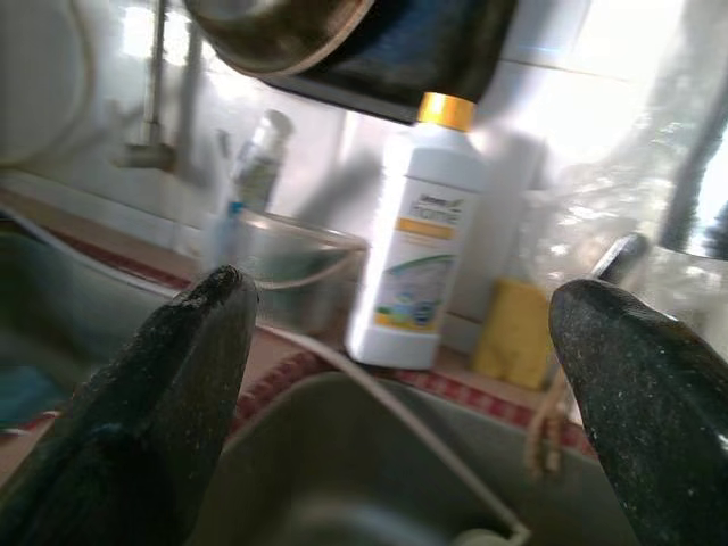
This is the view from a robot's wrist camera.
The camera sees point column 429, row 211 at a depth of 35 centimetres.
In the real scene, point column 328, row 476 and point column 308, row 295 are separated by 16 centimetres, point to point.
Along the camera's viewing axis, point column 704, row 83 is 26 centimetres out.
